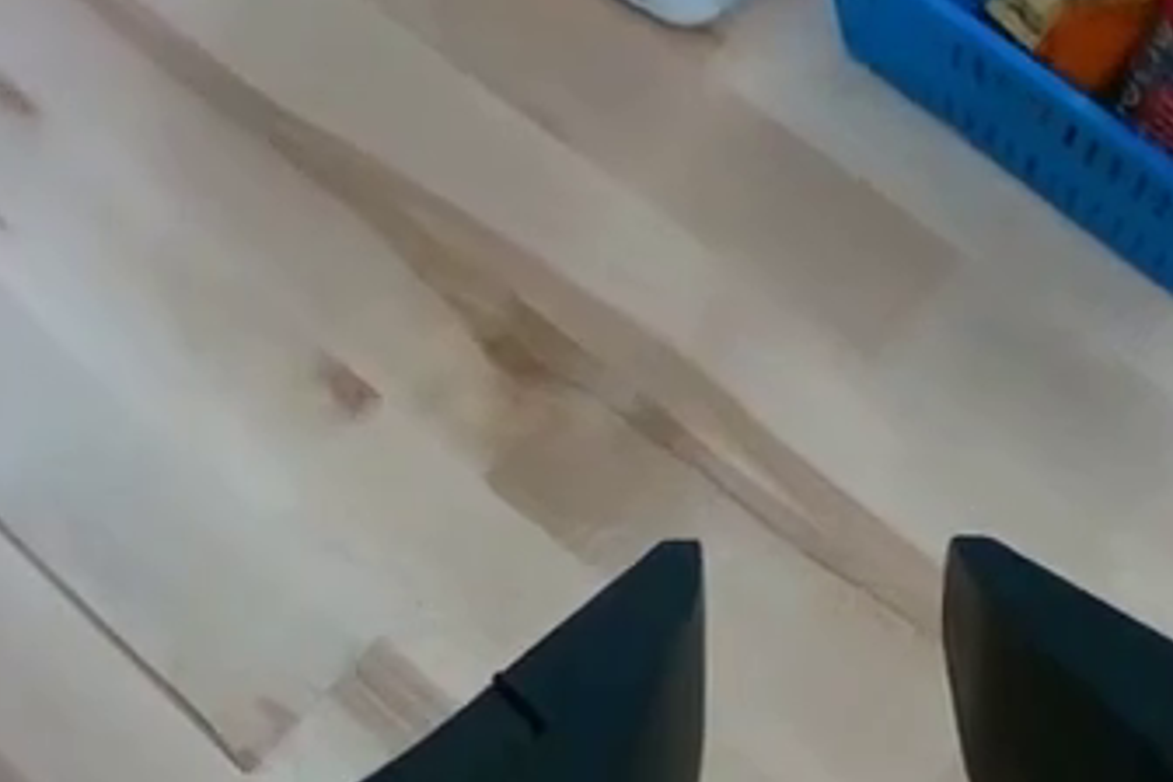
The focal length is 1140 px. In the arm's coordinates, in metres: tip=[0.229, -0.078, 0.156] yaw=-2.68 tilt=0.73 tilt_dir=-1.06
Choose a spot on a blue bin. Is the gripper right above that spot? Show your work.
Blue bin: at (1056, 144)
Going straight down, the gripper lands at: (815, 748)
Error right in the image: about 0.064 m
Error up in the image: about 0.146 m
Image right, in the arm's axes = (cos(yaw), sin(yaw)) = (cos(-2.68), sin(-2.68)) = (-0.895, -0.445)
Image up, in the arm's axes = (-sin(yaw), cos(yaw)) = (0.445, -0.895)
Move = error right * image right + error up * image up = 0.064 * (-0.895, -0.445) + 0.146 * (0.445, -0.895) = (0.008, -0.159) m
New position = tip + move = (0.229, -0.078) + (0.008, -0.159) = (0.237, -0.237) m
Distance to move = sqrt(0.008^2 + (-0.159)^2) = 0.159 m
Lined up (within 0.02 m)? 0.159 >= 0.02, so no
